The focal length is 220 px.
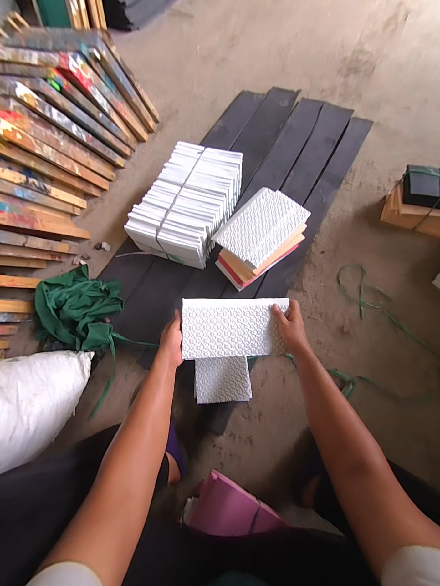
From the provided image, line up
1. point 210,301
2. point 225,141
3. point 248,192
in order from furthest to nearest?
point 225,141
point 248,192
point 210,301

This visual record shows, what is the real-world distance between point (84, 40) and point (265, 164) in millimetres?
773

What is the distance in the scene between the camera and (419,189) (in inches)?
30.71

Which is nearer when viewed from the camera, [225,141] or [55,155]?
[55,155]

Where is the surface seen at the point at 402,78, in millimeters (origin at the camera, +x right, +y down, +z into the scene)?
(993, -1168, 1214)

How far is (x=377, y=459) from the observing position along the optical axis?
0.348m

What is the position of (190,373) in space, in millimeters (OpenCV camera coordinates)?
(-97, 268, 742)

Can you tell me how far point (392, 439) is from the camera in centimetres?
63.6

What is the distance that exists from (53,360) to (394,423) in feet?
3.407

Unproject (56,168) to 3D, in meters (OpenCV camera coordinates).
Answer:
(-0.602, -0.460, 0.820)

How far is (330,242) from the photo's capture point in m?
0.883

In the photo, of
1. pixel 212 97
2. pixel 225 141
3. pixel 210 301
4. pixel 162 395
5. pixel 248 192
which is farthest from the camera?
pixel 212 97

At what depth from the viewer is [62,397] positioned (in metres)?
0.638

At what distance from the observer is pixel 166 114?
1.226 metres

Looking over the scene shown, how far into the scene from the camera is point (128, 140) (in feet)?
3.541

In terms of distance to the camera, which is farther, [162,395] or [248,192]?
[248,192]

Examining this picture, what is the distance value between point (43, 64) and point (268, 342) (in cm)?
111.2

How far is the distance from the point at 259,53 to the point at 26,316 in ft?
6.184

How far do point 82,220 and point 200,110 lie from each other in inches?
34.53

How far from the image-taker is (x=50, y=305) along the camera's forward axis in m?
0.735

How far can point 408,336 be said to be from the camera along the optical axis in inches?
29.03

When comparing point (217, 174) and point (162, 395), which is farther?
point (217, 174)

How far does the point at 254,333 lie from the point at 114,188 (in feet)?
3.156
